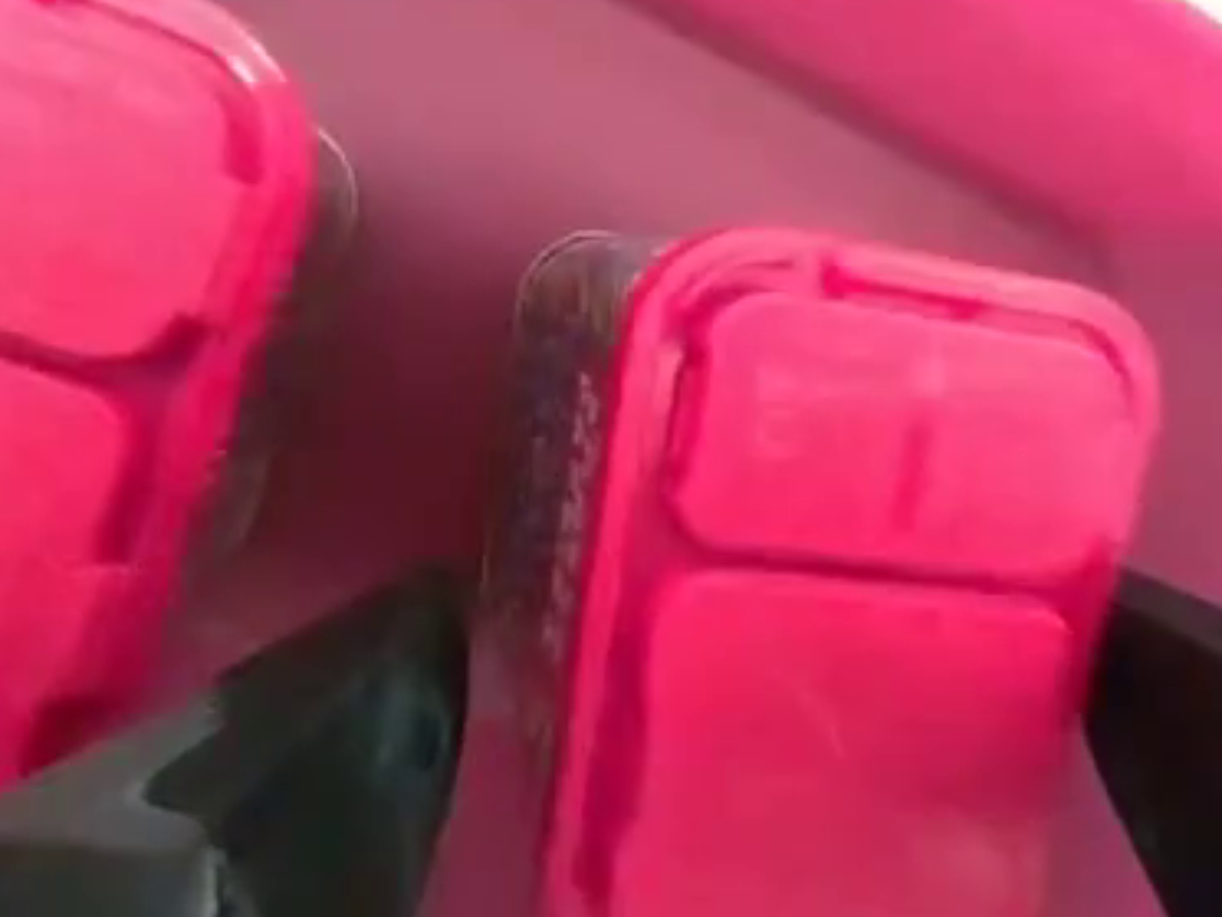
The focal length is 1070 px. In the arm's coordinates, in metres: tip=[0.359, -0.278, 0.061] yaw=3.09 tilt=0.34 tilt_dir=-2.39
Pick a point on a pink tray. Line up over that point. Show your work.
Pink tray: pixel (694, 21)
Where the gripper would land: (779, 603)
Error right in the image ~ 0.005 m (measured parallel to the ground, though from here the point appears left of the landing spot)
Error up in the image ~ 0.071 m
Image right, in the arm's axes = (cos(yaw), sin(yaw)) = (cos(3.09), sin(3.09)) = (-0.999, 0.052)
Image up, in the arm's axes = (-sin(yaw), cos(yaw)) = (-0.052, -0.999)
Move = error right * image right + error up * image up = 0.005 * (-0.999, 0.052) + 0.071 * (-0.052, -0.999) = (-0.009, -0.071) m
Target = tip + move = (0.359, -0.278) + (-0.009, -0.071) = (0.350, -0.349) m
Length of the move = sqrt((-0.009)**2 + (-0.071)**2) = 0.072 m
Lined up before the move (within 0.02 m)? 0.072 >= 0.02, so no
